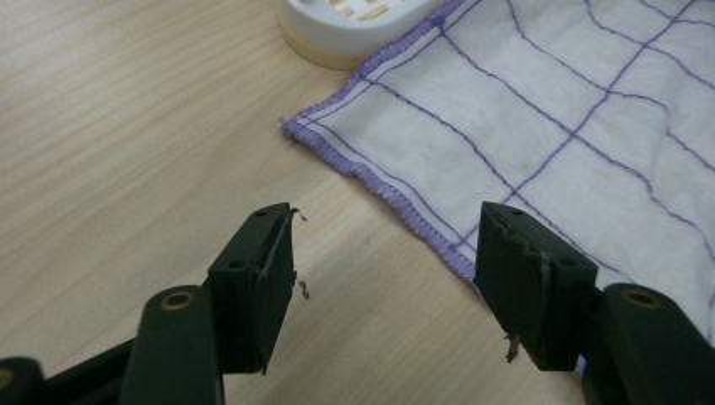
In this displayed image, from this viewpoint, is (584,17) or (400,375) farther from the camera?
(584,17)

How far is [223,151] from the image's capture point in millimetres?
151

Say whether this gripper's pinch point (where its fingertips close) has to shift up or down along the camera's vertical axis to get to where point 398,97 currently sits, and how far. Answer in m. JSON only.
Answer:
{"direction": "up", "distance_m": 0.056}

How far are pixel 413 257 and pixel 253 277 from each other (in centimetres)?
8.2

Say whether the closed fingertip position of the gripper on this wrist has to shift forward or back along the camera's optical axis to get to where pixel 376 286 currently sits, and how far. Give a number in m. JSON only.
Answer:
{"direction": "forward", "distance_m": 0.021}

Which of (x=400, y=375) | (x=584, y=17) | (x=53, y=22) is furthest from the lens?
(x=584, y=17)

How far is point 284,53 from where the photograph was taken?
0.578 feet

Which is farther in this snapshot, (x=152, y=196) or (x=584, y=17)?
(x=584, y=17)

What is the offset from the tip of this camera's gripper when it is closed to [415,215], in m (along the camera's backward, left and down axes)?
(-0.033, -0.014, -0.003)

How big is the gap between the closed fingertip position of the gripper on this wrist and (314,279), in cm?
3.8

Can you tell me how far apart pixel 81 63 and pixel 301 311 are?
14.7 centimetres

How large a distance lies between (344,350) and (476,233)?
0.223 feet

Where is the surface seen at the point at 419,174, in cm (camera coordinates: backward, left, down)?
(-15.5, -2.6, -1.2)

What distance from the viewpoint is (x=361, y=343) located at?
0.126 m

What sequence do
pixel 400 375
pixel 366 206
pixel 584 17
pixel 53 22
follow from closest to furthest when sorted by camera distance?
pixel 400 375 < pixel 366 206 < pixel 53 22 < pixel 584 17

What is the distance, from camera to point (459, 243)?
144 millimetres

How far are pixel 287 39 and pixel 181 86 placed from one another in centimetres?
5.4

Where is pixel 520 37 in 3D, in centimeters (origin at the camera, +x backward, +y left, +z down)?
(-19.8, -8.9, -9.0)

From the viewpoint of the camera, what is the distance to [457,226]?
14.7cm

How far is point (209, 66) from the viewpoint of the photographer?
168mm

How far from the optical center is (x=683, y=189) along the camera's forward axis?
0.168 meters

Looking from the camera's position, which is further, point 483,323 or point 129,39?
point 129,39

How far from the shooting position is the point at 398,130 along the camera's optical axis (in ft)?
0.537

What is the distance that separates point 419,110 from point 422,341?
100 millimetres

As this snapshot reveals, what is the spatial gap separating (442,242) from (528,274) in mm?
68

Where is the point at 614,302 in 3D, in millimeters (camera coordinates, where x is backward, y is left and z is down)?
(-63, -44, 17)

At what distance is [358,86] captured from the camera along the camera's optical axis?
0.545 feet
